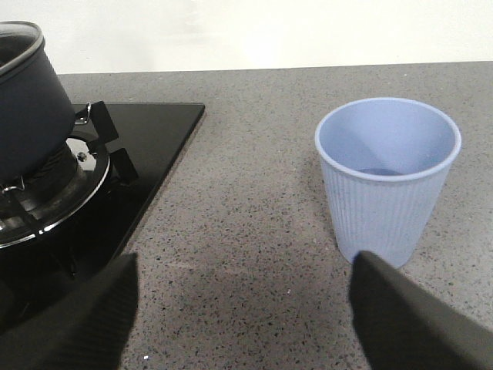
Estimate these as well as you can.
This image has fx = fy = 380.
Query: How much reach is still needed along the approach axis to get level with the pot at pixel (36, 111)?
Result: 8.7in
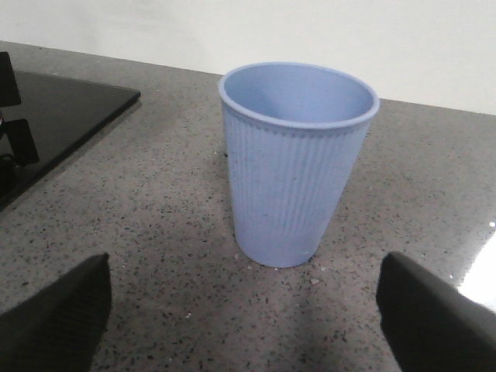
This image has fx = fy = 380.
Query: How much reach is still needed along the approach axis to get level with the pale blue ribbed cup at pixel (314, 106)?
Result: 4.9in
